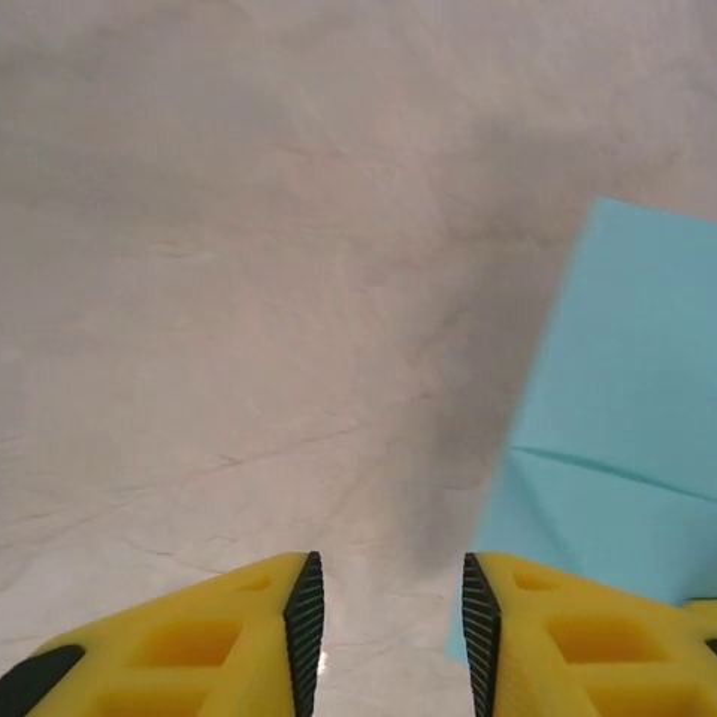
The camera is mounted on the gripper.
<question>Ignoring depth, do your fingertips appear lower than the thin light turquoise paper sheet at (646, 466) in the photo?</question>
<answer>yes</answer>
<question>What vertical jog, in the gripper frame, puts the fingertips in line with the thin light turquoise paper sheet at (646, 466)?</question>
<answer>down by 2.1 inches</answer>
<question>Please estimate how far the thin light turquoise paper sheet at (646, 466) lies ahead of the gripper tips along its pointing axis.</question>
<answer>4.0 inches</answer>
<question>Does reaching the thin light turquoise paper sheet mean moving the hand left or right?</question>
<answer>right</answer>
